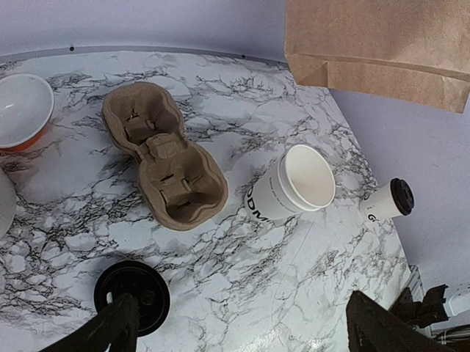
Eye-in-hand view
Input: How much must you move, and which ways, to put your fingers on the bowl at 33,92? Answer in cm. Just the number. Use signs: + is left and up and forward.
Output: (27.6, 9.6, 20.2)
Input: Determine how far the end effector tips are from the black lid at 134,278. Answer in cm. Just the number.
Output: 22.1
